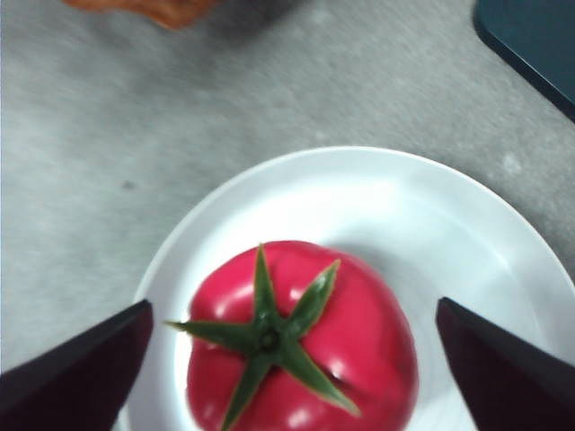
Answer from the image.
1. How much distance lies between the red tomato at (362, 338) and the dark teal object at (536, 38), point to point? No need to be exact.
Somewhere around 167 mm.
